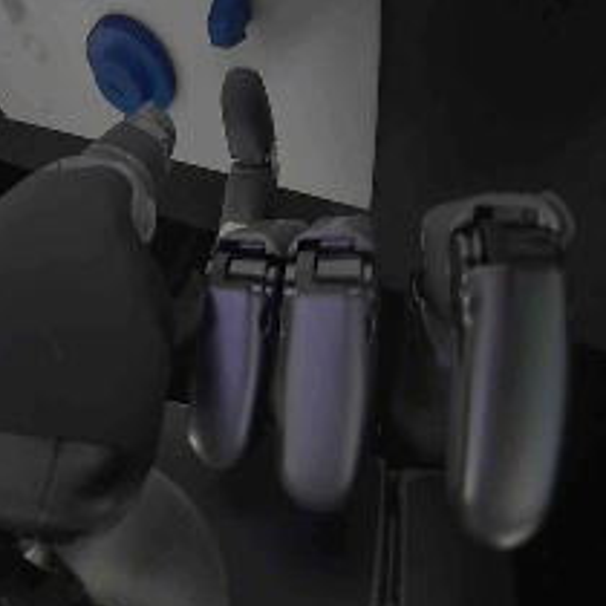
- I want to know how far the spot seen at (128, 59) is from the camera. Round it.
- 19 centimeters
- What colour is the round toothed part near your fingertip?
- The round toothed part is blue.
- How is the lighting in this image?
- Dim, with dark shadows.
- Which is the more faraway one, point (526, 73) or point (220, 168)?
- Point (220, 168)
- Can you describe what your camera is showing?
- My grey robotic hand, with some fingers curled and one extended, is over a dark area beside a pale surface that holds a blue gear-like part and another blue object.
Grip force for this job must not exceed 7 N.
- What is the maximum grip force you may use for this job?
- The maximum grip force is 7 N.
